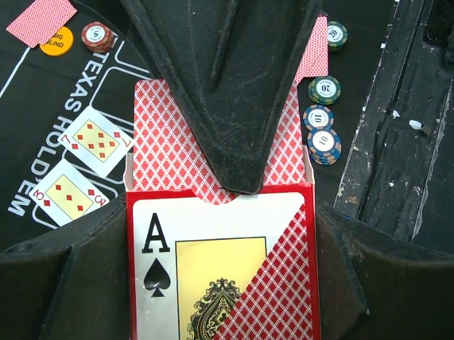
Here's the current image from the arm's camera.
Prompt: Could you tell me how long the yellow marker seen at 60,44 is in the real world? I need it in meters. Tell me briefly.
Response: The estimated length of the yellow marker seen at 60,44 is 0.047 m.

